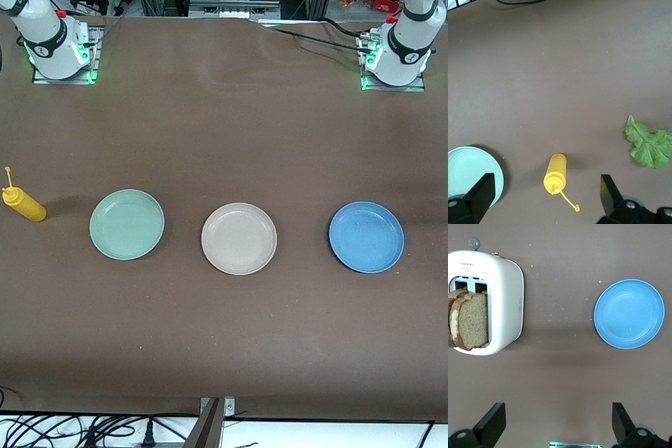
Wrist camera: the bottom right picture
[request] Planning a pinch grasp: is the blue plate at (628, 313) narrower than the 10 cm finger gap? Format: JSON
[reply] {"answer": false}
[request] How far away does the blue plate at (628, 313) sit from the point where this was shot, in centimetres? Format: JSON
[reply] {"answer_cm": 52.5}
